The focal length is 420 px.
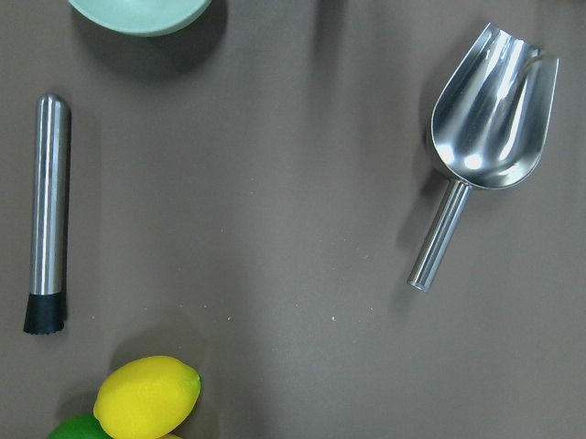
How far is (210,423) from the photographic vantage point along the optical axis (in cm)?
40.5

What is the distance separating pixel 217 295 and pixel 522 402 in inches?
12.29

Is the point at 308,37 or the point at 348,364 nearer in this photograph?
the point at 308,37

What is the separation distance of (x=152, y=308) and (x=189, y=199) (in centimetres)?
10.7

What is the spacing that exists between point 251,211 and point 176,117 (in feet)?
0.35

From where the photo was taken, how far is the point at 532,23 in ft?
1.23

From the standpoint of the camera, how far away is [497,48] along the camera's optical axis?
36.0 centimetres

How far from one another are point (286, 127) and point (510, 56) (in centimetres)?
20.2

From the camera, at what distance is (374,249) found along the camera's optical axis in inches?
15.44

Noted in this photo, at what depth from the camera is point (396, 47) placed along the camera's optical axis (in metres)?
0.38

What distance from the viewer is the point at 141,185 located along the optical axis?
382mm

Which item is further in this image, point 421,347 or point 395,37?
point 421,347

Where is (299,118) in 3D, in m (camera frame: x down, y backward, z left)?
(-0.090, -0.380, -0.005)

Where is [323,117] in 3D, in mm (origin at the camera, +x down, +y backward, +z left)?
(-90, -380, -27)

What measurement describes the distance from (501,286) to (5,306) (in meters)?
0.46

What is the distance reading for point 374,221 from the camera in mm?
390

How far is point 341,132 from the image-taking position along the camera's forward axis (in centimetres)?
38.1

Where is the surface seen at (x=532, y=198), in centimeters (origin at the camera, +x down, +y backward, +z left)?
(-1.9, -39.1, -22.0)

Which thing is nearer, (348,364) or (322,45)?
(322,45)

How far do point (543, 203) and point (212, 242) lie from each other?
307 mm

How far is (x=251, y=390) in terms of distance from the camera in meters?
0.40
